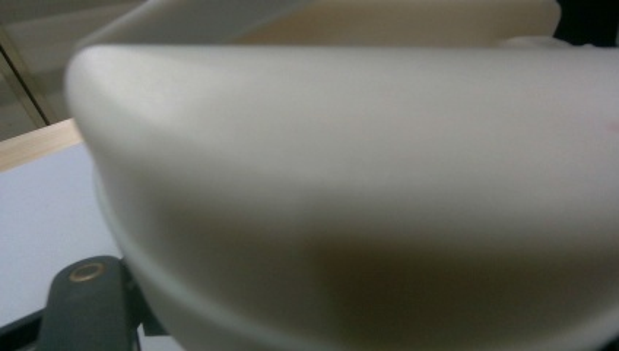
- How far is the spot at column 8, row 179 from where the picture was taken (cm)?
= 20.5
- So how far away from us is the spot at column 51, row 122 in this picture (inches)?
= 44.5
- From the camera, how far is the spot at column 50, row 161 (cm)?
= 22.0
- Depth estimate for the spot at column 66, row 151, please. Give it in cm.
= 23.1
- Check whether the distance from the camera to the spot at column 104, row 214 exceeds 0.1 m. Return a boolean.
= True
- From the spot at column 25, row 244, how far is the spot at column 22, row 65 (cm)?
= 121.2
